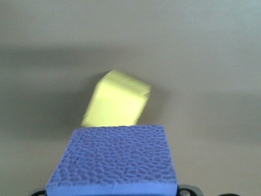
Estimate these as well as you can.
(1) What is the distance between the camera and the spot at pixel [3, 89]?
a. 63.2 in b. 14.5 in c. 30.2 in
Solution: b
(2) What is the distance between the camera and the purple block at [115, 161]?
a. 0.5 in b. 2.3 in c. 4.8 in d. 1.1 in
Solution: c
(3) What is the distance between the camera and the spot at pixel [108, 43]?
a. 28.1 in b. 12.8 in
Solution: b
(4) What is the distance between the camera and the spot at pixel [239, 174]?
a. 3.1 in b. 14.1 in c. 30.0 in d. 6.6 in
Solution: b
